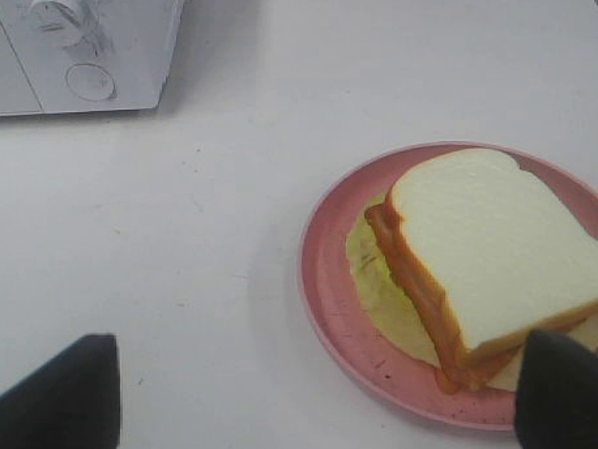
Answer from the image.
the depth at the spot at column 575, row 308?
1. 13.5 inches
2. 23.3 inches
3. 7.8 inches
1.
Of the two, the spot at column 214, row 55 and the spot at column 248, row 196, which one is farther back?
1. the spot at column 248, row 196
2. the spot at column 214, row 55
2.
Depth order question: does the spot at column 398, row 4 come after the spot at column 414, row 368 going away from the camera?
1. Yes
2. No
1.
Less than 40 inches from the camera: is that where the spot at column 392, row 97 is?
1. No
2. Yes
2.
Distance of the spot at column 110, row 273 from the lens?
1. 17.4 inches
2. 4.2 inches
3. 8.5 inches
1.
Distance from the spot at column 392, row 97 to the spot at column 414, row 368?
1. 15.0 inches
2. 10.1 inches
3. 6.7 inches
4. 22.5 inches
2.
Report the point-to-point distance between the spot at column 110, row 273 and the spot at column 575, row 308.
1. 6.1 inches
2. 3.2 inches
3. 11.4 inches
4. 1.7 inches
3.
